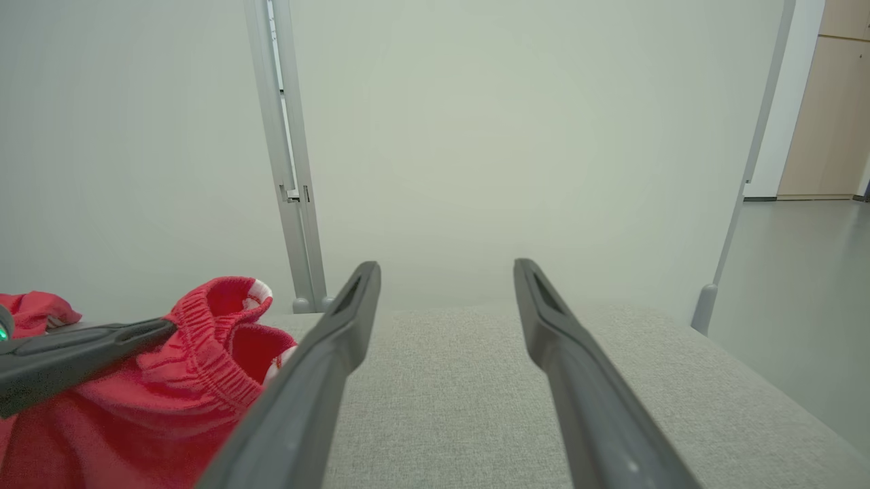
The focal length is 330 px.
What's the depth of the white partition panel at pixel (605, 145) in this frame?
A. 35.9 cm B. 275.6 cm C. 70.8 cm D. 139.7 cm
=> C
